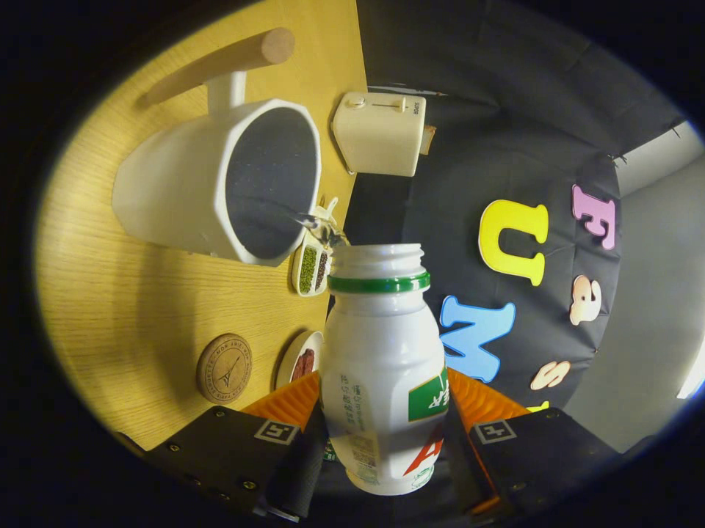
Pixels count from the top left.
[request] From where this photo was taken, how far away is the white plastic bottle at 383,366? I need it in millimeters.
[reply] Its depth is about 77 mm.
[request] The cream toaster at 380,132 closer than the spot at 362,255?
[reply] No
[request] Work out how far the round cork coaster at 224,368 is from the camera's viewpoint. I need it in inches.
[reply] Looks like 7 in.
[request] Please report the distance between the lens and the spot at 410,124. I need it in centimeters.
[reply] That's 31 cm.
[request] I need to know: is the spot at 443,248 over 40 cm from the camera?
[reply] Yes
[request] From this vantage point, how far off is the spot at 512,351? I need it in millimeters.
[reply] Around 618 mm.
